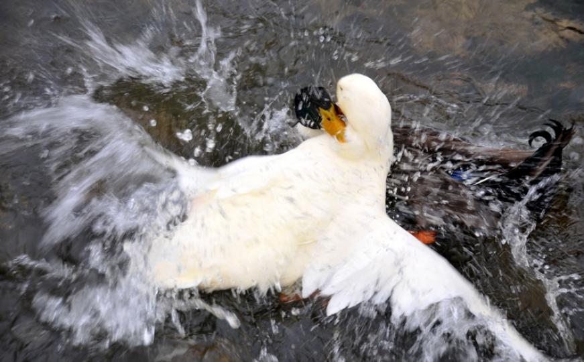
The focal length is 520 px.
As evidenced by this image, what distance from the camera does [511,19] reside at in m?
4.23

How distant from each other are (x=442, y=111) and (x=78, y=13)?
9.36ft

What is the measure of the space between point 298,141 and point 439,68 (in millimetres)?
1453

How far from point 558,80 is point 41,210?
372 centimetres

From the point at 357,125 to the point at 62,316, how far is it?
177 cm

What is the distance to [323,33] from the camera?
410 cm

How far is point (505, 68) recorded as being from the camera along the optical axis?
405 cm

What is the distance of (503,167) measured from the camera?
309 centimetres

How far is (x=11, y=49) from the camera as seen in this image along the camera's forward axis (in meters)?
3.69

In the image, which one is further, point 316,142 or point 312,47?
point 312,47

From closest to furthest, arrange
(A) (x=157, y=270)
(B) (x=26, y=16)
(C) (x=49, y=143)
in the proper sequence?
(A) (x=157, y=270)
(C) (x=49, y=143)
(B) (x=26, y=16)

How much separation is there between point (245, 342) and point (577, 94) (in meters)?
3.08

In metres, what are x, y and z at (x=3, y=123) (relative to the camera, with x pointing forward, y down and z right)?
(3.28, -0.37, -1.83)

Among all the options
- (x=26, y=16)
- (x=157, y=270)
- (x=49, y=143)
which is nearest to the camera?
(x=157, y=270)

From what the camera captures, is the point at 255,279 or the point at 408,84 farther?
the point at 408,84

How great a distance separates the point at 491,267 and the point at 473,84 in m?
1.54

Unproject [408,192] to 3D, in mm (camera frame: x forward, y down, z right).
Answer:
(3104, 70, 699)

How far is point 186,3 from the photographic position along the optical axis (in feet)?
13.7

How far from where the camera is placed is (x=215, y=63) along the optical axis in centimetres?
383

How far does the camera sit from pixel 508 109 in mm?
3873

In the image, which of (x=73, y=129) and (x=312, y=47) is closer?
(x=73, y=129)

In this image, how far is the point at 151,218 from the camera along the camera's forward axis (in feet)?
9.17

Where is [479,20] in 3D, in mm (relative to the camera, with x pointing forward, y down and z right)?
(4234, -1312, 1534)
